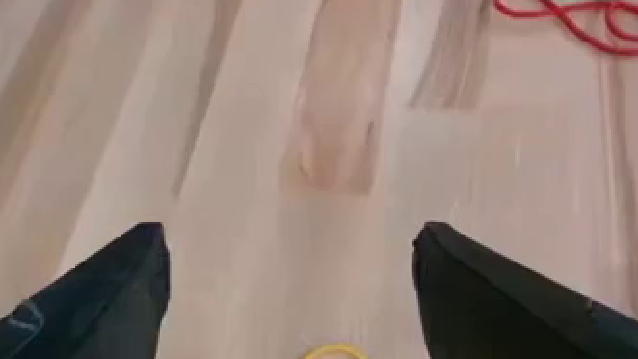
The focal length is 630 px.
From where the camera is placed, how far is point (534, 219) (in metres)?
0.267

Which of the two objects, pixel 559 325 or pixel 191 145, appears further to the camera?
pixel 191 145

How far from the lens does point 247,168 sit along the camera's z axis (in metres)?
0.292

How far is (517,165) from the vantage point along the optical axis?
27.9cm

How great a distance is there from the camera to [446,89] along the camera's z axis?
30.1 cm

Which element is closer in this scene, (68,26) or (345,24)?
(345,24)

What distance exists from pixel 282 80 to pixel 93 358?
258 mm

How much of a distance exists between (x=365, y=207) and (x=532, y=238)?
0.221 ft

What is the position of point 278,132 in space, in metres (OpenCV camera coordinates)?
(-0.020, -0.023, 0.300)

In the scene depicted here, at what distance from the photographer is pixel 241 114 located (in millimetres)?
307

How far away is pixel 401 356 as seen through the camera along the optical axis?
0.807ft

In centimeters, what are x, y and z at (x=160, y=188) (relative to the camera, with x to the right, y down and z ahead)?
(-7.5, 0.4, 29.2)

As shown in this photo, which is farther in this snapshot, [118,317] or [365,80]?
[365,80]

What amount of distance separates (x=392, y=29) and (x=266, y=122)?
0.081 metres

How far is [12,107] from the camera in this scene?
1.069 feet

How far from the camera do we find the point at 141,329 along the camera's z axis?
87 millimetres

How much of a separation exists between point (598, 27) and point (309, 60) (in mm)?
136

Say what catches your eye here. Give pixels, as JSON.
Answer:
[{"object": "red band", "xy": [600, 8]}]
